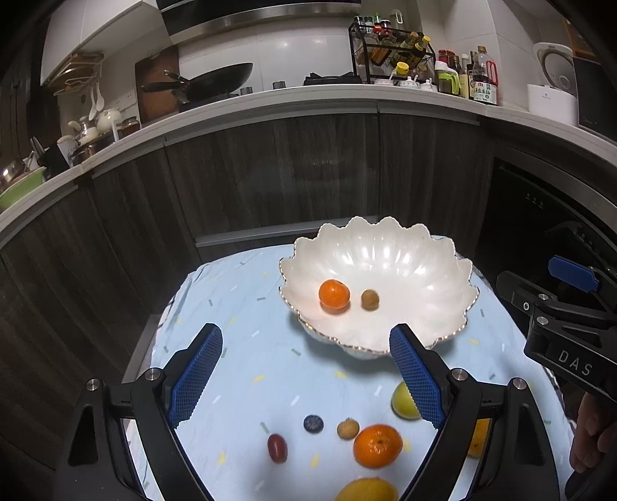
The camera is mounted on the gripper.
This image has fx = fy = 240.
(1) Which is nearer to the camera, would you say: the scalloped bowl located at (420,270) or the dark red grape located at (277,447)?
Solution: the dark red grape
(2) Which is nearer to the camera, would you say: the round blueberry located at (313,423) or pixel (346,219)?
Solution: the round blueberry located at (313,423)
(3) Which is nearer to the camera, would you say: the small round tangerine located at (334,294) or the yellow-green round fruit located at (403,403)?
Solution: the yellow-green round fruit
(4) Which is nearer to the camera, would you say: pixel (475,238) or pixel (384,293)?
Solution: pixel (384,293)
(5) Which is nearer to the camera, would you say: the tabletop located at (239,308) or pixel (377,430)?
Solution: pixel (377,430)
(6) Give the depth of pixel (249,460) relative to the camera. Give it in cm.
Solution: 17.8 cm
